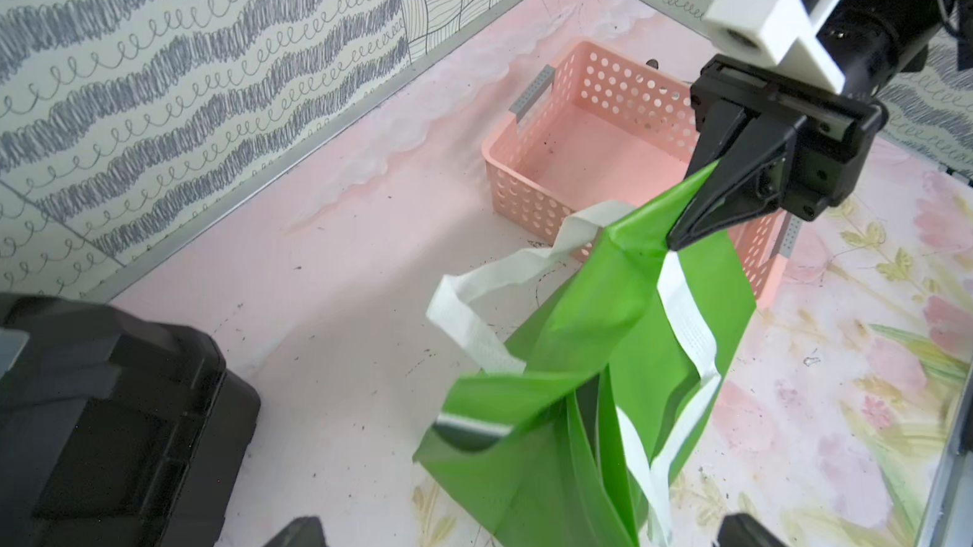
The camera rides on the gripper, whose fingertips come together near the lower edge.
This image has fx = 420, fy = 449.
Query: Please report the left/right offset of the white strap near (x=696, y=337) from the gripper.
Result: Centering the tool tip on the white strap near (x=696, y=337) calls for a sideways translation of 5 inches to the right.
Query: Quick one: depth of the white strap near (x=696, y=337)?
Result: The depth of the white strap near (x=696, y=337) is 11 inches.
